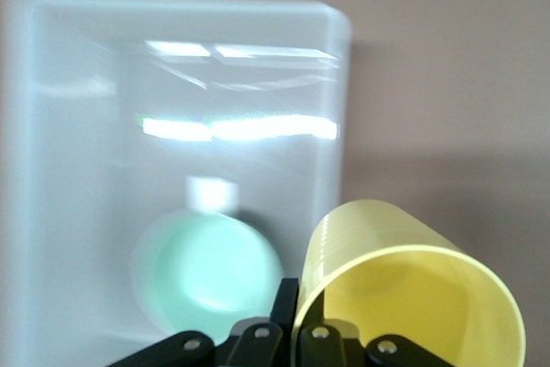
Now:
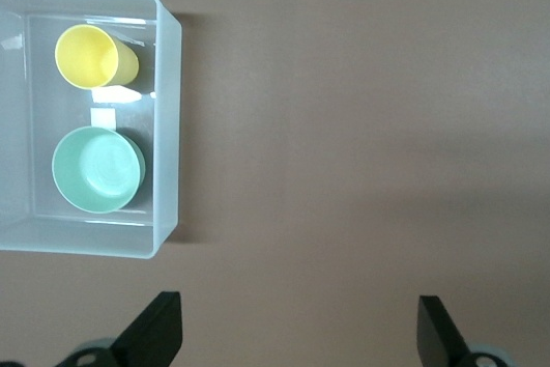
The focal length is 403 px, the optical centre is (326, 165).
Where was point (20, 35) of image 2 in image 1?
[106, 75]
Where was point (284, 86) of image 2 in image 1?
[489, 149]
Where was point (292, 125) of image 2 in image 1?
[501, 208]
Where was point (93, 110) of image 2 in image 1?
[198, 184]
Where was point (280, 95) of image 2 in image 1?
[482, 163]
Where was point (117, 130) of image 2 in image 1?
[234, 214]
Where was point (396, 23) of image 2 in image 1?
out of view
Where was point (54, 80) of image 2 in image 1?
[148, 141]
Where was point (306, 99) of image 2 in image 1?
[522, 167]
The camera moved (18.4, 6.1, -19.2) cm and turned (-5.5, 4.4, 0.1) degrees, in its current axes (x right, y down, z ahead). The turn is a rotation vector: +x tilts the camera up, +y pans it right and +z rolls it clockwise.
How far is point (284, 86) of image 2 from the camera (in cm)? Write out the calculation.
Match in image 1: (489, 149)
Lens distortion: small
Corrected for the turn = (489, 149) rotated by (5.5, -4.4, -0.1) degrees = (455, 111)
Parallax in x = 455 - 284 = 171 px
Pixels from centre = 455 - 326 = 129 px
Depth = (focal length · move right - pixels from centre · move ahead) / parallax = (403 · 18.4 - 129 · (-19.2)) / 171 = (7415.2 - (-2476.8)) / 171 = 9892 / 171 = 57.8 cm
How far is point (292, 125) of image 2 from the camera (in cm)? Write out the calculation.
Match in image 1: (501, 208)
Lens distortion: small
Corrected for the turn = (501, 208) rotated by (5.5, -4.4, -0.1) degrees = (465, 168)
Parallax in x = 465 - 292 = 173 px
Pixels from centre = 465 - 326 = 139 px
Depth = (focal length · move right - pixels from centre · move ahead) / parallax = (403 · 18.4 - 139 · (-19.2)) / 173 = (7415.2 - (-2668.8)) / 173 = 10084 / 173 = 58.3 cm
